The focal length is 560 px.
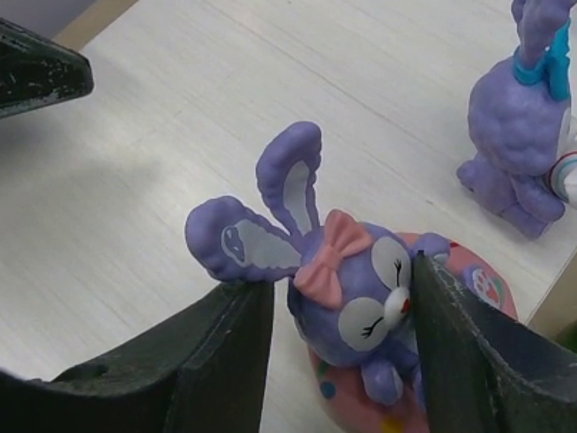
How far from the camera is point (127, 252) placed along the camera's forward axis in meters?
0.197

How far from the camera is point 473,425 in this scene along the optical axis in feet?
0.254

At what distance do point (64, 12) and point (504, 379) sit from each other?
761mm

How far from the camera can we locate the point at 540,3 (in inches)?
4.56

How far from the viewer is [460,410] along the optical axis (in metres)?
0.087

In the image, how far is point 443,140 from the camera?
0.649 feet

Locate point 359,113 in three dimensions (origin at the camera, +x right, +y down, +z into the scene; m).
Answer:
(0.026, -0.038, 0.207)

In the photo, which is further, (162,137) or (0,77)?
(162,137)

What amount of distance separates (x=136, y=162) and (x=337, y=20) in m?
0.097

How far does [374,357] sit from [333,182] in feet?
0.243

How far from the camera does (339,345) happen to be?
0.435 ft

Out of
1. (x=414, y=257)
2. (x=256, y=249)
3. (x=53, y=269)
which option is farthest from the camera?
(x=53, y=269)

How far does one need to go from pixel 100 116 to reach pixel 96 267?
0.061m

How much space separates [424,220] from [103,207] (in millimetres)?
112

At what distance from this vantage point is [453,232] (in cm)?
18.4

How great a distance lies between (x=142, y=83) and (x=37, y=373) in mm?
111

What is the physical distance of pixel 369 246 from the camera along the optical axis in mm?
134

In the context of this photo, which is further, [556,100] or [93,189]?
[93,189]

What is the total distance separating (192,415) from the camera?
0.247ft

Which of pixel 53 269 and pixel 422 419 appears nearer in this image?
pixel 422 419

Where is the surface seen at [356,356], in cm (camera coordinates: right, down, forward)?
(1.7, 3.4, 13.6)

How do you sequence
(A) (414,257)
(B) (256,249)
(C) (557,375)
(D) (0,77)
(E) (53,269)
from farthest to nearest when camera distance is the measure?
(E) (53,269) → (D) (0,77) → (A) (414,257) → (B) (256,249) → (C) (557,375)

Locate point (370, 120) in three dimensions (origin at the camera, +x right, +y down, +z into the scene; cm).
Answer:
(3.0, -3.5, 20.5)
